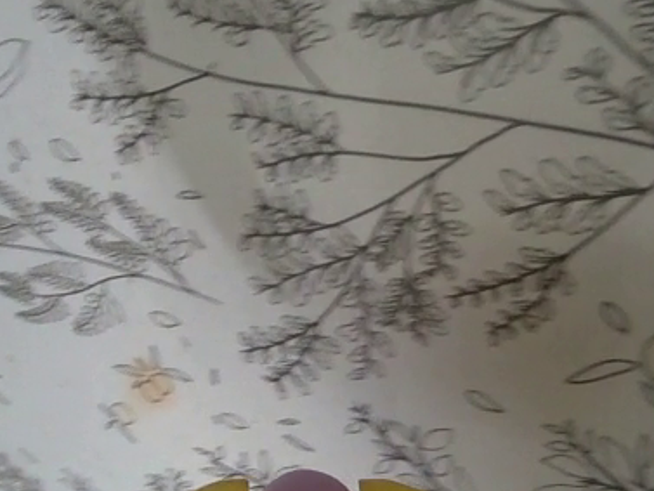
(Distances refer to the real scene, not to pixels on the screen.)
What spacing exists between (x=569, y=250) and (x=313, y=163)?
0.126ft

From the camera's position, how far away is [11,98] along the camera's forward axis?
5.04 inches

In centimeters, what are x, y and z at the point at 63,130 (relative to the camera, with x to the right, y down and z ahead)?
(-4.9, -2.1, 12.4)

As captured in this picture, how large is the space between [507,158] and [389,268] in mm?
24

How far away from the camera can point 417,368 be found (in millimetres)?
106

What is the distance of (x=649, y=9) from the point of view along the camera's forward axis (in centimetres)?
7.7

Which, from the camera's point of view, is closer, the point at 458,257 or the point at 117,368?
the point at 458,257

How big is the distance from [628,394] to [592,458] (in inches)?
0.48

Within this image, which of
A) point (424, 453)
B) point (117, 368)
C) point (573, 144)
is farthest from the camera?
point (117, 368)

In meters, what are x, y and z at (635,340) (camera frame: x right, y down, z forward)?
(0.040, 0.012, 0.090)

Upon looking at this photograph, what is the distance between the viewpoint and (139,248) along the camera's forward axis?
126mm

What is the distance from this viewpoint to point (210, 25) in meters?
0.103

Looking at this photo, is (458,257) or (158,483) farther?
(158,483)

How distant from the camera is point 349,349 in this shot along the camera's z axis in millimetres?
111

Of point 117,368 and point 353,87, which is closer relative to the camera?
point 353,87

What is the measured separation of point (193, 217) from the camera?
0.384 ft

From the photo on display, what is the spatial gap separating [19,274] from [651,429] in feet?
0.409

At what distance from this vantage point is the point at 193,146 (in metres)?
0.112

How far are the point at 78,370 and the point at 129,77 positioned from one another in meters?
0.069

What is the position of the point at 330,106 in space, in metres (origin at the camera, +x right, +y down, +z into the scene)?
(0.000, -0.020, 0.098)

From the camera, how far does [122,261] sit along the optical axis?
129 millimetres

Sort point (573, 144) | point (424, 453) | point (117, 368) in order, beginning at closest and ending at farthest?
point (573, 144) < point (424, 453) < point (117, 368)

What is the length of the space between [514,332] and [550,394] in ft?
0.034
